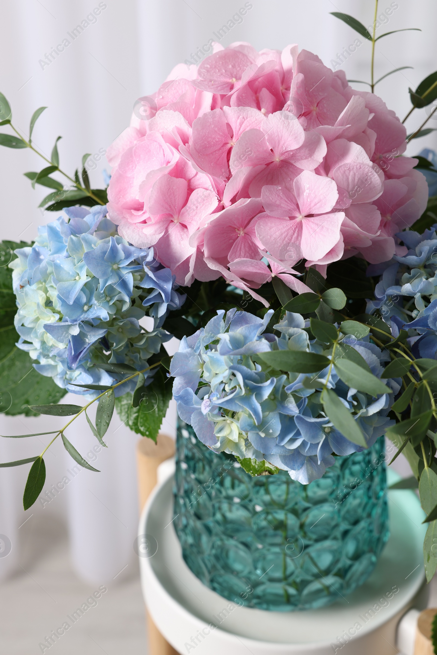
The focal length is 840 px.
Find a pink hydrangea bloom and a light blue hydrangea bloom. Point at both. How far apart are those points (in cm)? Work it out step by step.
Pink hydrangea bloom: pixel (262, 171), depth ≈ 48.4 cm
Light blue hydrangea bloom: pixel (268, 399), depth ≈ 45.3 cm
Gap in the image plane ≈ 12.9 cm
Depth gap = 48.4 - 45.3 = 3.1 cm
Distance = √(gap in the image plane² + depth gap²) = √(12.9² + 3.1²) = 13.3 cm
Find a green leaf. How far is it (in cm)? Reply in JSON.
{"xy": [295, 361], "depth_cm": 43.1}
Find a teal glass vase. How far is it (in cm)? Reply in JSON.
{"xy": [280, 527], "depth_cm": 60.3}
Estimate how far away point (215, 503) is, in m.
0.616
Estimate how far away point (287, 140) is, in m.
0.469
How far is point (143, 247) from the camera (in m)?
0.499
